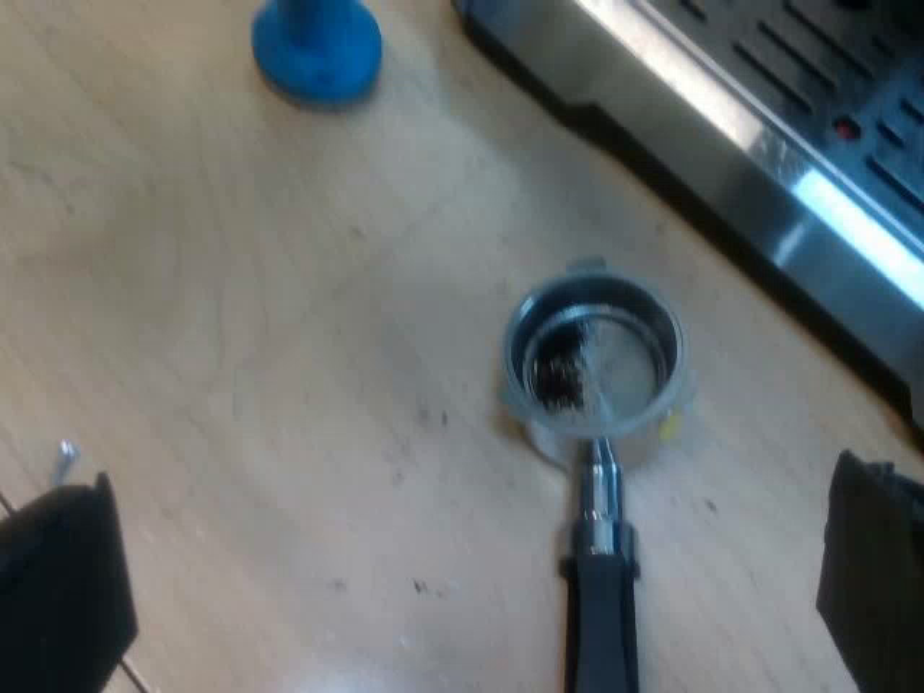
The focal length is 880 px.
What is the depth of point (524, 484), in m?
0.303
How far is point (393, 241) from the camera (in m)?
0.333
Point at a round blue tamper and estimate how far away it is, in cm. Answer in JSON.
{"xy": [316, 51], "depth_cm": 33.3}
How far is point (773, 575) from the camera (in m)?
0.301
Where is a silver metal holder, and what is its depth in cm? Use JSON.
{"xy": [667, 347], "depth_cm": 30.2}
